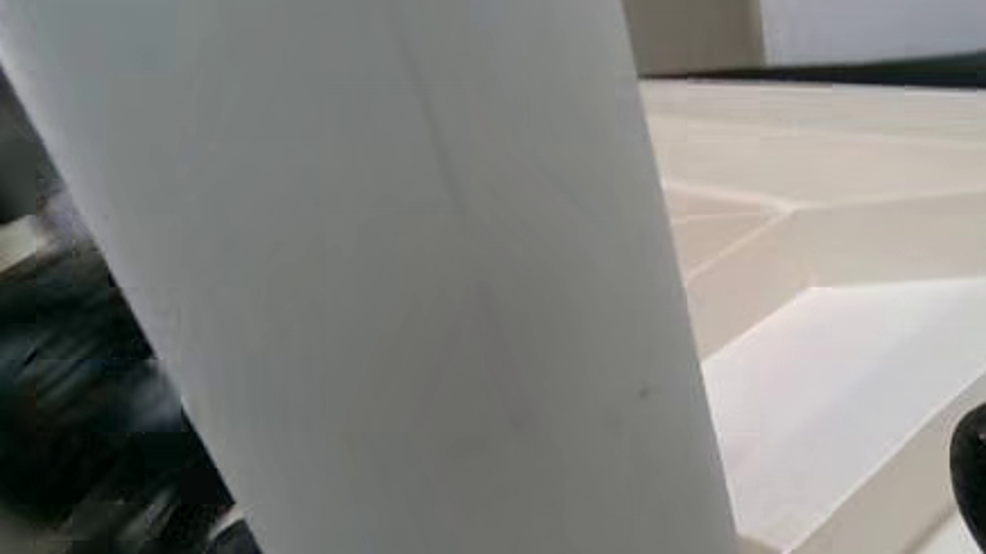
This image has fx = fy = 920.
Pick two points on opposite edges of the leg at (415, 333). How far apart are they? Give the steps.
True size ≈ 3.5 cm
Opposite edges: (206, 445), (663, 201)
Apparent size = sqrt((663 - 206)^2 + (445 - 201)^2) = 518 px
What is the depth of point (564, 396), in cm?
6.0
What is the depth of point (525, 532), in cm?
6.0
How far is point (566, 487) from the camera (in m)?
0.061
